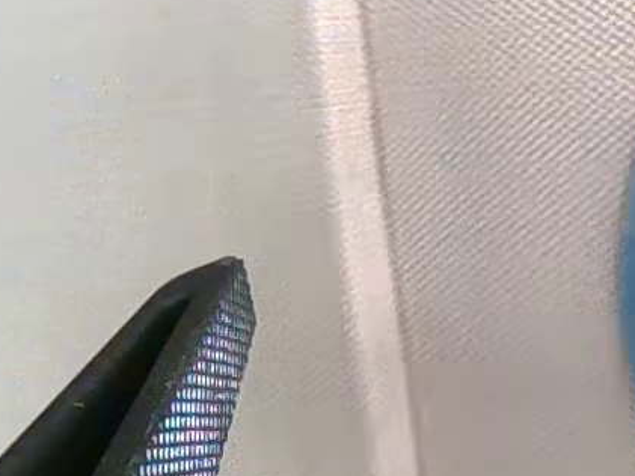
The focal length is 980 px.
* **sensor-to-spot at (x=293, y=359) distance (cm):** 19.9
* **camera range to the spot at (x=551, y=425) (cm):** 17.6
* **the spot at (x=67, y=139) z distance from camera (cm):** 22.6
